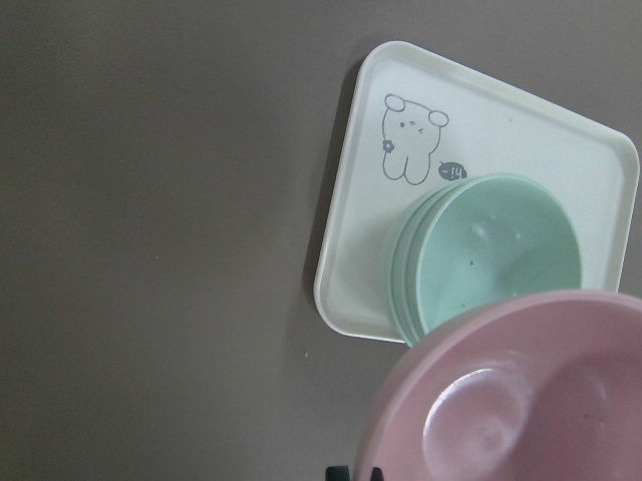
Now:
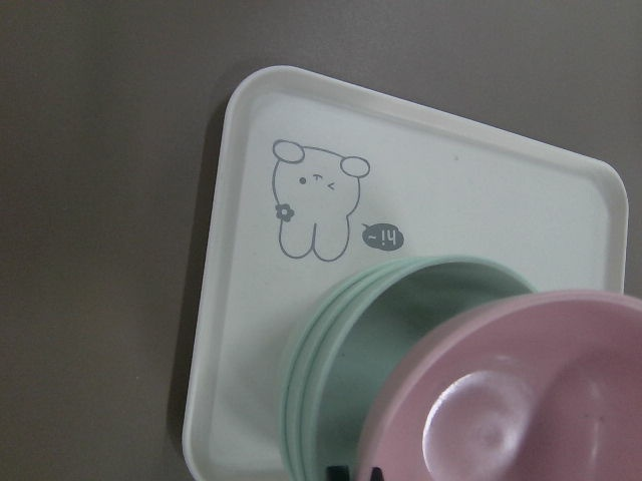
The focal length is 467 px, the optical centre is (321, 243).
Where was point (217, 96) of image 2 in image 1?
[351, 59]
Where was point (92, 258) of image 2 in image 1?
[268, 162]
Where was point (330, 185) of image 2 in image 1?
[420, 130]
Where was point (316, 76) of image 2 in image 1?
[419, 50]
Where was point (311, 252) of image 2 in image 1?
[403, 176]
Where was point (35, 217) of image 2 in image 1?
[237, 131]
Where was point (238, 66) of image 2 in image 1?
[367, 39]
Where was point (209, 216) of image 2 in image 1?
[340, 143]
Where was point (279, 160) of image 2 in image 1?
[388, 109]
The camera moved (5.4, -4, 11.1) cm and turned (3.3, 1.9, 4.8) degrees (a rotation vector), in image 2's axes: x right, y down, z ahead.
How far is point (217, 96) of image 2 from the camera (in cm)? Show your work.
Match in image 1: (351, 59)
Lens distortion: small
Corrected for the turn = (351, 59) rotated by (-3.3, -1.9, -4.8) degrees = (321, 88)
Parallax in x = 321 - 217 = 104 px
Pixels from centre = 321 - 321 = 0 px
Depth = (focal length · move right - pixels from centre · move ahead) / parallax = (467 · 5.4 - 0 · 11.1) / 104 = (2521.8 - 0) / 104 = 2521.8 / 104 = 24.2 cm
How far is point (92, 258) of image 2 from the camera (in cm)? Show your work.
Match in image 1: (268, 162)
Lens distortion: small
Corrected for the turn = (268, 162) rotated by (-3.3, -1.9, -4.8) degrees = (247, 194)
Parallax in x = 247 - 92 = 155 px
Pixels from centre = 247 - 321 = -74 px
Depth = (focal length · move right - pixels from centre · move ahead) / parallax = (467 · 5.4 - (-74) · 11.1) / 155 = (2521.8 - (-821.4)) / 155 = 3343.2 / 155 = 21.6 cm
